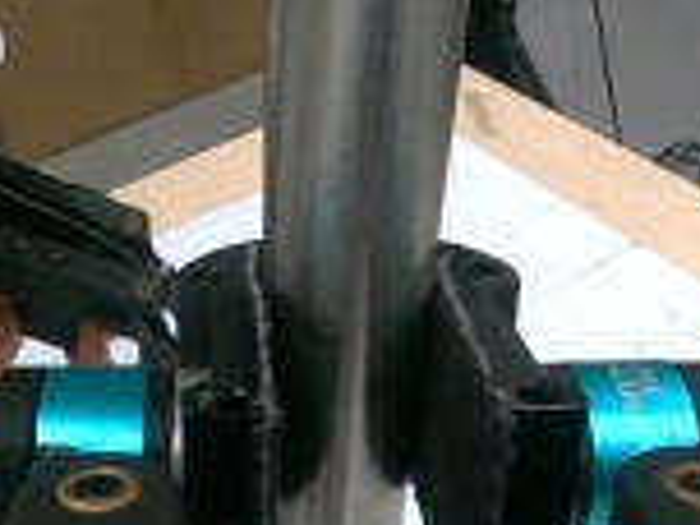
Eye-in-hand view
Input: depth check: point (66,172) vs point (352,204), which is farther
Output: point (66,172)
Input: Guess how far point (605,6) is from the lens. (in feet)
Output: ~7.9 feet
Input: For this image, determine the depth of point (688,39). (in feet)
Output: ~7.4 feet
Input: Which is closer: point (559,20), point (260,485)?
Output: point (260,485)
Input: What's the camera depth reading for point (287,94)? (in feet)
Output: ~0.3 feet
